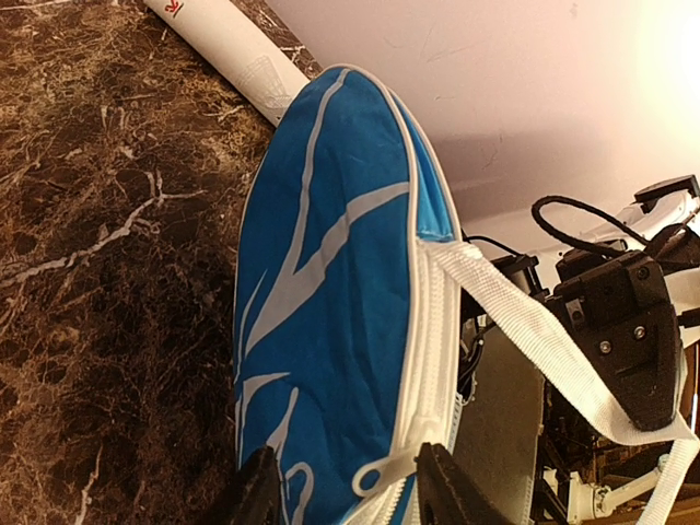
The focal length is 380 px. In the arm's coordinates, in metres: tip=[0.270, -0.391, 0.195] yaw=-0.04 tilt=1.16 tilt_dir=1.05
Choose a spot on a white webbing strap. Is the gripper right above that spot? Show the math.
White webbing strap: pixel (523, 319)
Spot straight below the gripper: (145, 447)
Error right in the picture ≈ 0.037 m
Error up in the picture ≈ 0.040 m
Picture right, in the arm's axes = (cos(yaw), sin(yaw)) = (cos(-0.04), sin(-0.04)) = (0.999, -0.040)
Picture up, in the arm's axes = (-sin(yaw), cos(yaw)) = (0.040, 0.999)
Move = error right * picture right + error up * picture up = 0.037 * (0.999, -0.040) + 0.040 * (0.040, 0.999) = (0.039, 0.038) m
Target = tip + move = (0.270, -0.391) + (0.039, 0.038) = (0.309, -0.353) m
Distance to move = sqrt(0.039^2 + 0.038^2) = 0.054 m
Lined up (within 0.02 m)? 0.054 >= 0.02, so no
